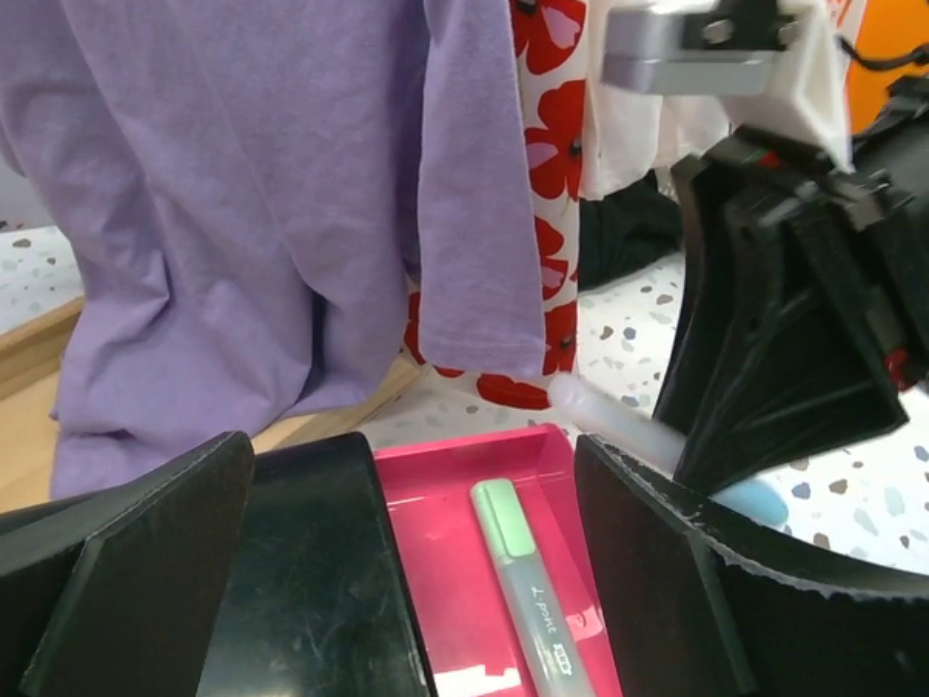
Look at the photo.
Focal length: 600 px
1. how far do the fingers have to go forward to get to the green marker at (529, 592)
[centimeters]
Something like 1.8 centimeters.
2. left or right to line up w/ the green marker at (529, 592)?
I'm going with right.
